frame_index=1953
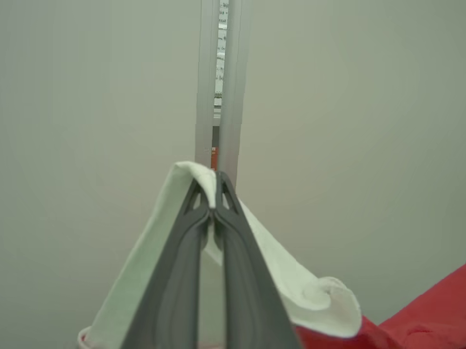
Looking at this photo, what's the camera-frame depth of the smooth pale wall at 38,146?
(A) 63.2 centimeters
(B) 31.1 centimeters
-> (B)
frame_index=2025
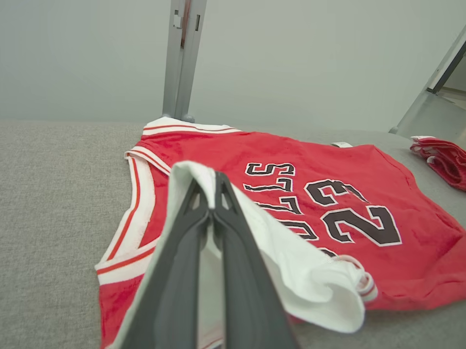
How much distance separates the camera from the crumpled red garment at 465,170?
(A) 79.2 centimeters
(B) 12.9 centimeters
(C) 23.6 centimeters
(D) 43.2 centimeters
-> (D)
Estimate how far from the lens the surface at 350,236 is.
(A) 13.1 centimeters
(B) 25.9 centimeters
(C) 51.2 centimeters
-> (B)
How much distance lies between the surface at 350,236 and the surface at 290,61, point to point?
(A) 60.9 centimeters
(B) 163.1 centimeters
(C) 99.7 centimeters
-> (A)
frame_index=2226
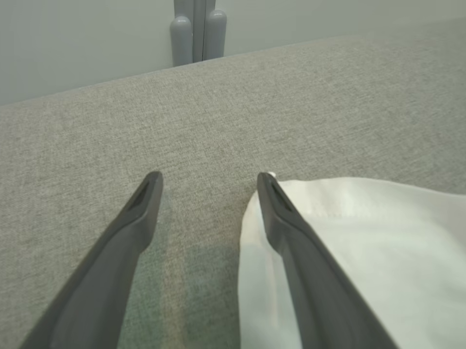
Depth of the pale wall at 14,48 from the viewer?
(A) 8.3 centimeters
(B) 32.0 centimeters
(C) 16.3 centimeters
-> (B)
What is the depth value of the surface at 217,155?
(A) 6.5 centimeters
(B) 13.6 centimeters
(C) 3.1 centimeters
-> (B)
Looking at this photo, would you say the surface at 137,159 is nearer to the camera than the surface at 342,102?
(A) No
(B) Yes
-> (B)
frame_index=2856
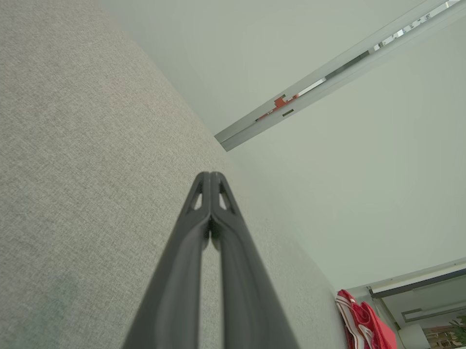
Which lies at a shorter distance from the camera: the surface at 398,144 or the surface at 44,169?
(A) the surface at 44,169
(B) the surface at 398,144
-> (A)
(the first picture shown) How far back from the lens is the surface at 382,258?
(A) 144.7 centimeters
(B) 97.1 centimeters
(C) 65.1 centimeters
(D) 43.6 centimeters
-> (C)
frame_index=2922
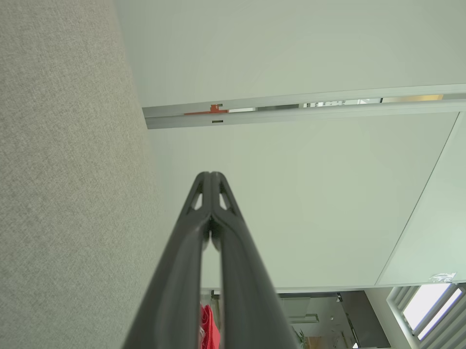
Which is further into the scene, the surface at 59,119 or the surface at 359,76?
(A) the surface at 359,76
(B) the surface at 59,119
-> (A)
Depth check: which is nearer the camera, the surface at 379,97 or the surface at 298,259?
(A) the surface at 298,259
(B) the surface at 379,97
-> (B)
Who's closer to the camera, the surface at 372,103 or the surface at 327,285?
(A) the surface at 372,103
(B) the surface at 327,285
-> (A)
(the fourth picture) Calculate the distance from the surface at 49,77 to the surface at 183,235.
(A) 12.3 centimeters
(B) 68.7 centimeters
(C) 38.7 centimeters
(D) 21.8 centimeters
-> (D)
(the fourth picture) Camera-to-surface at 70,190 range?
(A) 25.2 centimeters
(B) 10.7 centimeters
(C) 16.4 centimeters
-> (C)
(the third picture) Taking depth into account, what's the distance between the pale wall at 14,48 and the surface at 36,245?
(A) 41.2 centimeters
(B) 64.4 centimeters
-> (A)
